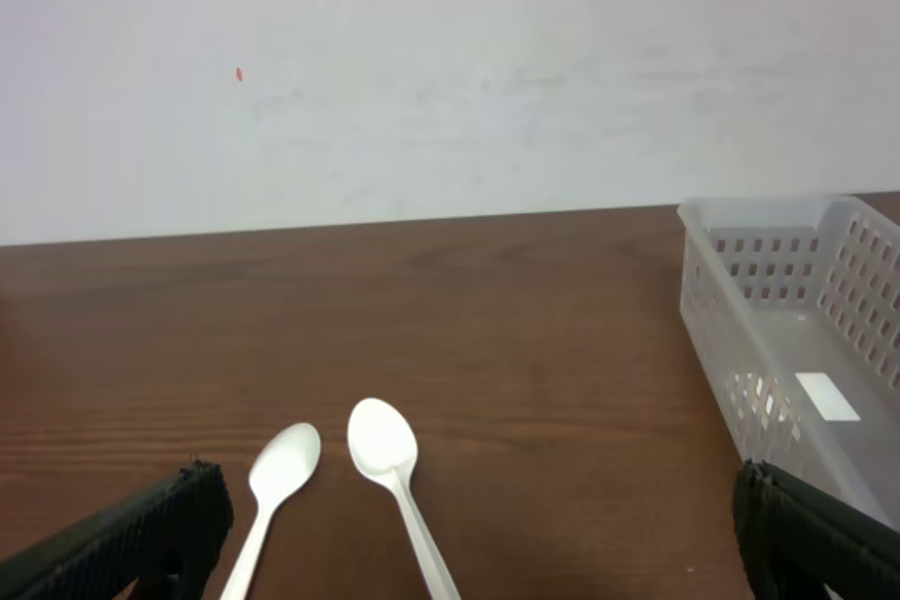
**What vertical correction in the tool frame aligns the tool tip with the white utensil handle at (x=430, y=564), in centimetres?**
down: 15.7

**Give the horizontal offset in the image from the fingertips to the white spoon at (x=382, y=444). Give it in centimetres.**
left: 5.4

**Align with the white utensil handle at (x=430, y=564): left or right?**
left

**The white basket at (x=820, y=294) sits on which side of the fingers, left or right?**
right

**What is the remaining forward travel for the fingers to reach the white basket, in centimetres?**
30.8

**Distance the end effector must still advance to come level with the white spoon at (x=382, y=444), in centimetres?**
18.0

